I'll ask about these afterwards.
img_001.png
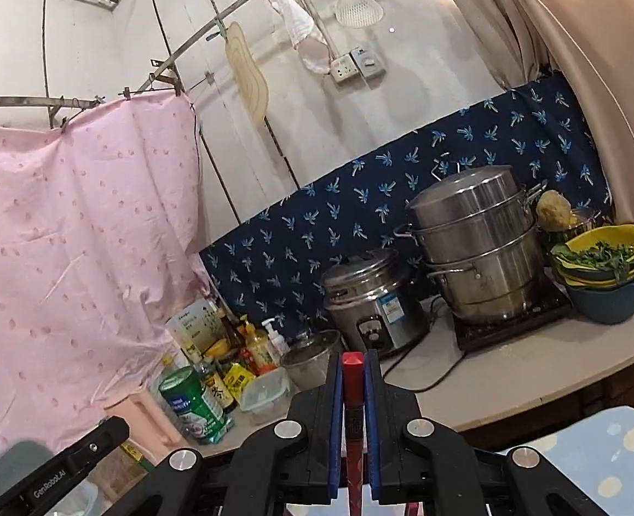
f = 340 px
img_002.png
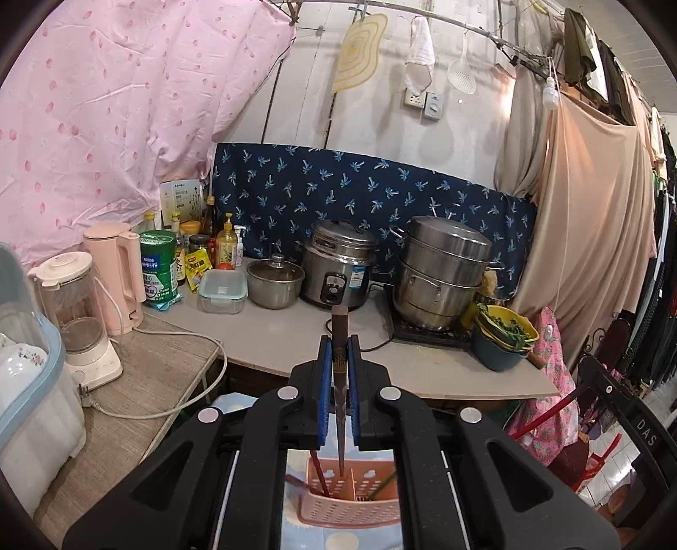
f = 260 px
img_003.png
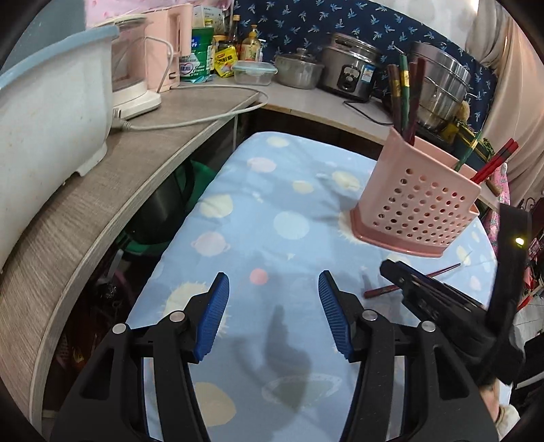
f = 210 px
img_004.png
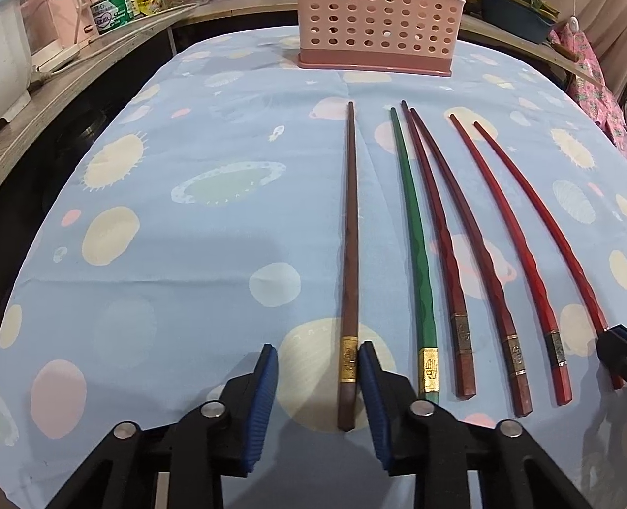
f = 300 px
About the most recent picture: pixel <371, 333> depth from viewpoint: 0.129 metres.
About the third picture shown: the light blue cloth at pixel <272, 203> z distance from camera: 0.286 metres.
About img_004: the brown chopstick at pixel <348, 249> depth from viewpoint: 0.153 metres.
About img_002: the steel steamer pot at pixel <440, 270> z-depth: 0.689 metres.
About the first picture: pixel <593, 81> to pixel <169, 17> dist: 1.700 metres.
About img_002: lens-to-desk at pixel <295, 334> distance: 0.699 metres.
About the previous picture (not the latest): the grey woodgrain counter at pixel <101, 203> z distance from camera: 0.164 metres.
